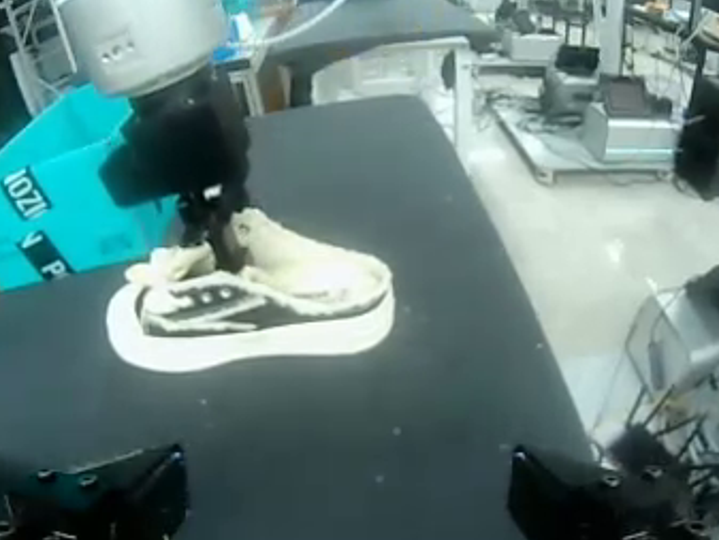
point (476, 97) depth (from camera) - 254.1 cm
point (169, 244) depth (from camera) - 51.7 cm
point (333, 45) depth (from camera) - 124.4 cm
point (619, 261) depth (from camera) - 142.7 cm
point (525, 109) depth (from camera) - 223.2 cm
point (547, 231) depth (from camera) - 158.7 cm
